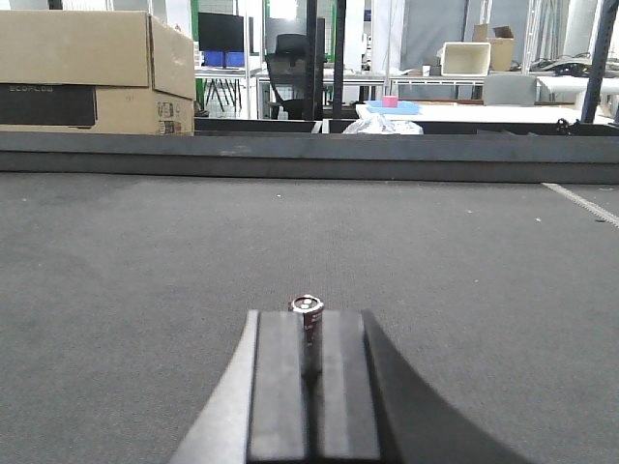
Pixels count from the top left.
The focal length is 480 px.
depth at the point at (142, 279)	504 mm
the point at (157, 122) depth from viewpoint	905 mm
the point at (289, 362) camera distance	95 mm
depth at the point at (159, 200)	759 mm
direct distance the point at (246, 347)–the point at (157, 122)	873 mm
